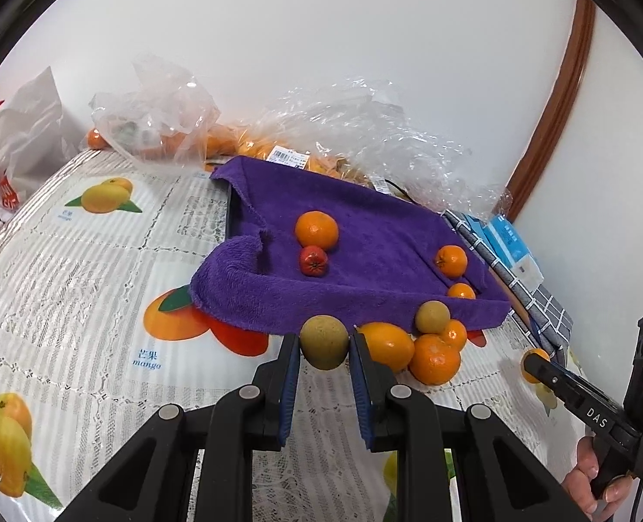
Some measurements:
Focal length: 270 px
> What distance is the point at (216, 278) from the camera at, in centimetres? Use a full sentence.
In camera coordinates, the point at (216, 278) has a depth of 14.8 cm.
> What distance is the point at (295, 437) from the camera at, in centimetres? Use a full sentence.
In camera coordinates, the point at (295, 437) has a depth of 11.8 cm.
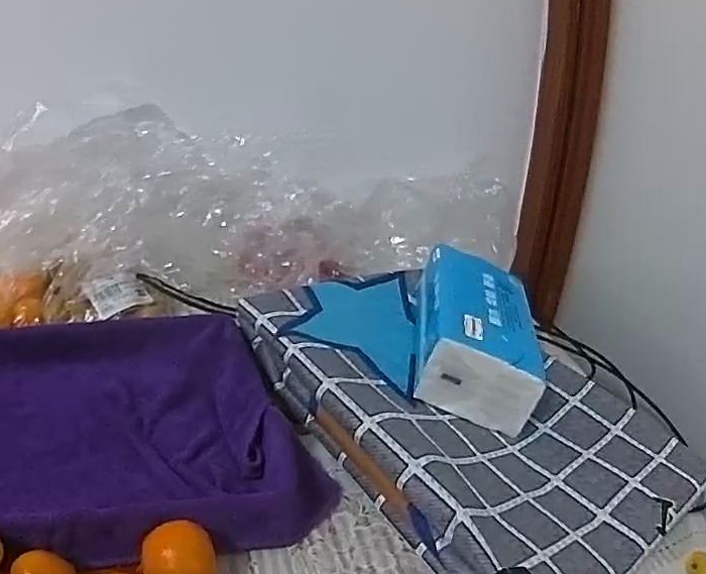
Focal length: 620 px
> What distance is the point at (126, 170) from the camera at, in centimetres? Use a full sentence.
In camera coordinates, the point at (126, 170) has a depth of 56.1 cm.
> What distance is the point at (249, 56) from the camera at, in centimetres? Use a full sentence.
In camera coordinates, the point at (249, 56) has a depth of 58.9 cm.
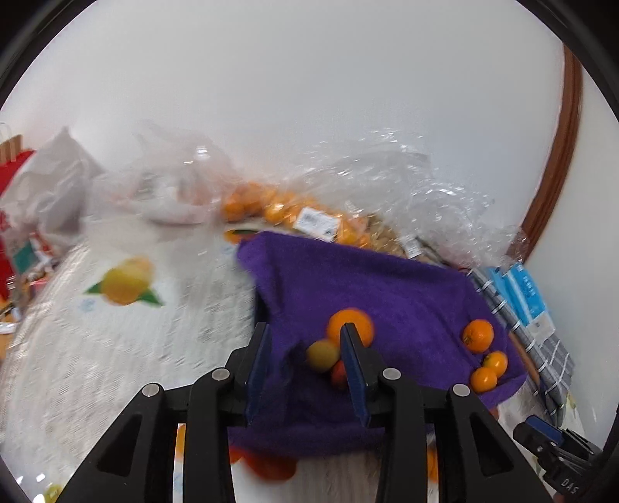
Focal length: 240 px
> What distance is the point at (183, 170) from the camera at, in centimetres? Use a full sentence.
In camera coordinates, the point at (183, 170) has a depth of 18.0 cm.
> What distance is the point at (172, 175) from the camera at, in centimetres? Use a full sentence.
In camera coordinates, the point at (172, 175) has a depth of 18.0 cm.
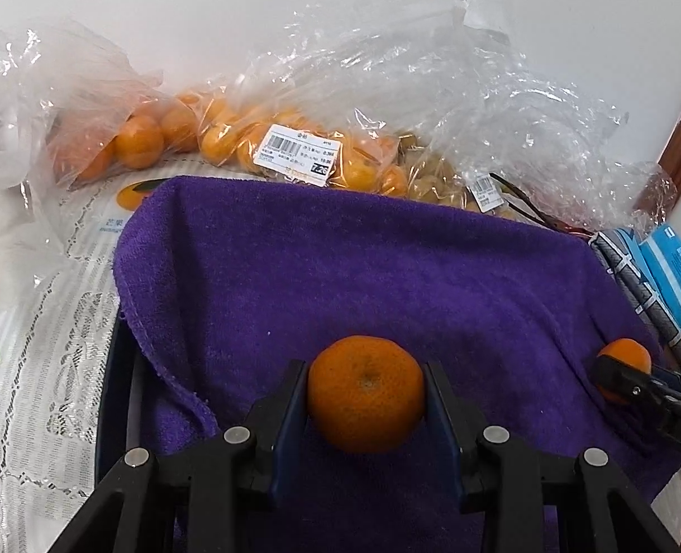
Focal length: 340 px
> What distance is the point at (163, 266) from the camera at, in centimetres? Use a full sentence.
In camera coordinates, the point at (163, 266) has a depth of 12.6 cm.
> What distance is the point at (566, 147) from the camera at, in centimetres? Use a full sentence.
In camera coordinates, the point at (566, 147) has a depth of 32.5 cm.
